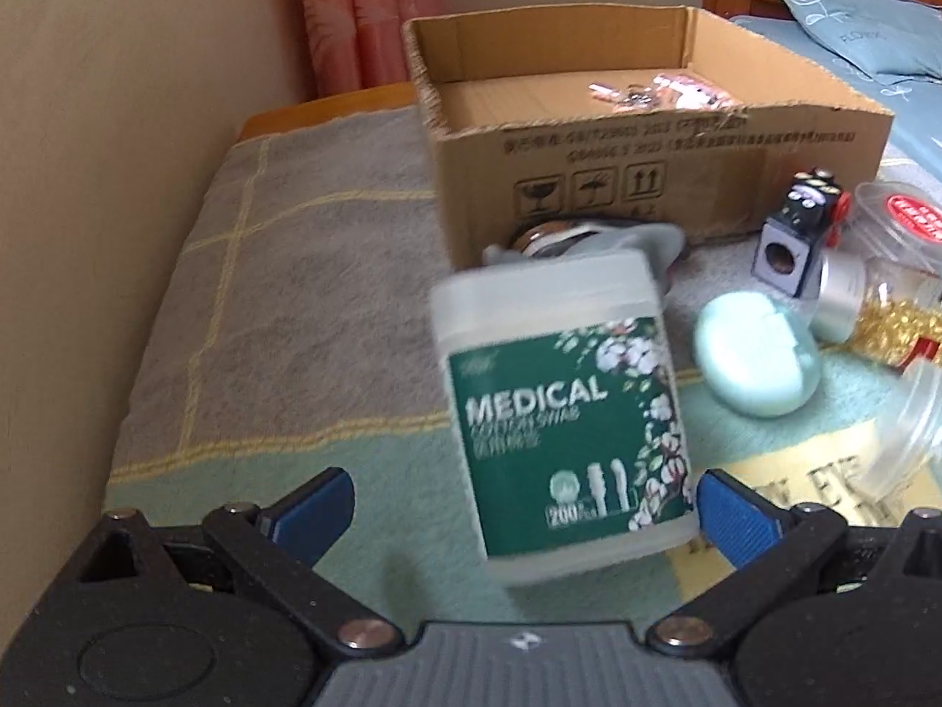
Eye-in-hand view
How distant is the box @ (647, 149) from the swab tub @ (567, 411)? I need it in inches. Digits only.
5.2
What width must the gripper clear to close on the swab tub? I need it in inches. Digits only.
2.3
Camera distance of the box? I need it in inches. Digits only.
8.4
